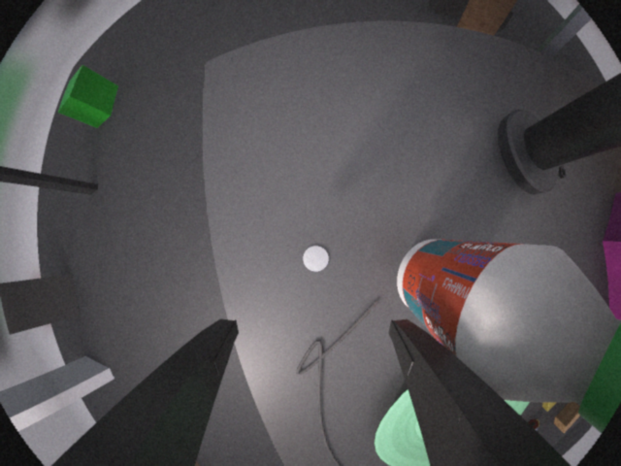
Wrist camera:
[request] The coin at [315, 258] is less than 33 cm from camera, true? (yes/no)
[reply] Yes
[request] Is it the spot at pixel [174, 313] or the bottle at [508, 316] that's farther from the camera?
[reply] The spot at pixel [174, 313]
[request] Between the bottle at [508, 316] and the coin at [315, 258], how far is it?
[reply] 13.9 cm
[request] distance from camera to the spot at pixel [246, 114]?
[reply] 18.2 cm
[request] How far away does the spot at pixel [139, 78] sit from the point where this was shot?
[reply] 107.0 cm
